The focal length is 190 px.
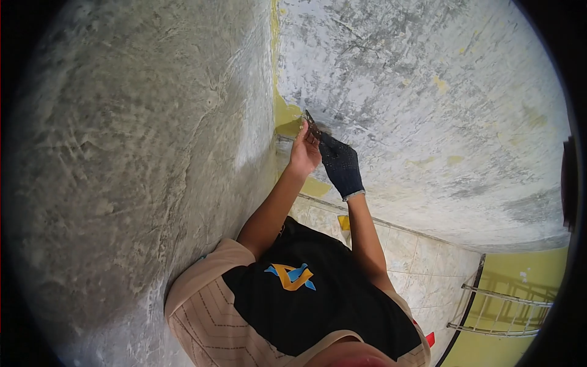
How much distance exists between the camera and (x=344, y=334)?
0.491 feet

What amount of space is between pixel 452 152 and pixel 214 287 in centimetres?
57.1

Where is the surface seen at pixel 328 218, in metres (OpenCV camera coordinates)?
(0.319, 0.277, 1.491)

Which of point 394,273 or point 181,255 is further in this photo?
point 394,273

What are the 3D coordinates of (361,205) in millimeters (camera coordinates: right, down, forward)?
(155, 47, 386)

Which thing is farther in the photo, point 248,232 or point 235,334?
point 248,232

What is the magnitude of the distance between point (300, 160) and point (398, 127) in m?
0.257

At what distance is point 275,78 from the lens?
358mm

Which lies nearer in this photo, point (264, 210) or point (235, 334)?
point (235, 334)

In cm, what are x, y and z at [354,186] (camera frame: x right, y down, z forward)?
(13.6, 0.6, 37.9)

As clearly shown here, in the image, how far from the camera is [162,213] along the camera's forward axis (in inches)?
5.42

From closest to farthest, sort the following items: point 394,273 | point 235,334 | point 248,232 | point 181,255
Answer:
point 235,334 < point 181,255 < point 248,232 < point 394,273

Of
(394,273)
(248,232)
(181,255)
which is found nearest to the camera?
(181,255)

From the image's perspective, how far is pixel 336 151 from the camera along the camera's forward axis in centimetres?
40.1

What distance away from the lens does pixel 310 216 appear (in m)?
1.479

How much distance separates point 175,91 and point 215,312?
20.8 centimetres

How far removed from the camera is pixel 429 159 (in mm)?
419

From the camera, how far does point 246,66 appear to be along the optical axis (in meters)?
0.209

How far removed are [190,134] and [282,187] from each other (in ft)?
1.112

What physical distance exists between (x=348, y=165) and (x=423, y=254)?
1.798 m

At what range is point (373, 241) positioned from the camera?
403 mm

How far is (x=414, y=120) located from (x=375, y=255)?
0.323 metres

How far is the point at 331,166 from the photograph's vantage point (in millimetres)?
394
